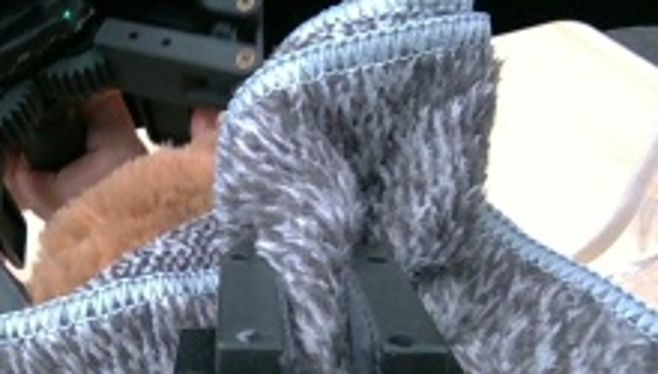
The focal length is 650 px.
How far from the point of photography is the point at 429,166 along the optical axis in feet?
0.38

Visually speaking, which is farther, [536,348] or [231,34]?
[231,34]

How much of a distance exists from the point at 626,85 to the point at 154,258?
1.870 feet

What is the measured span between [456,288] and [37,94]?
0.13 metres

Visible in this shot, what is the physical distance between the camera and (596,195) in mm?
492

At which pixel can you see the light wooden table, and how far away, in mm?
(563, 112), 575 mm

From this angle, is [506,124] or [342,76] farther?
[506,124]

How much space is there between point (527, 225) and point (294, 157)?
0.39 meters

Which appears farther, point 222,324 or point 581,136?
point 581,136

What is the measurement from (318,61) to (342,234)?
1.09 inches

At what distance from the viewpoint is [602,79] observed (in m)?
0.61

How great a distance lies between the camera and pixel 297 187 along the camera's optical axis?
0.10m

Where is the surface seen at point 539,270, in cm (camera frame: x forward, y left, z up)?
(13.0, -4.0, -1.6)

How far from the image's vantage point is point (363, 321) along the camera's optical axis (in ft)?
0.28

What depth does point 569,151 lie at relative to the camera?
534 mm

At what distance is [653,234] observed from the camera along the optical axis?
18.10 inches

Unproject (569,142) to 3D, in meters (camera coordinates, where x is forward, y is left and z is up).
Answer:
(0.543, -0.185, 0.033)

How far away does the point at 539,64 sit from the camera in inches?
25.05
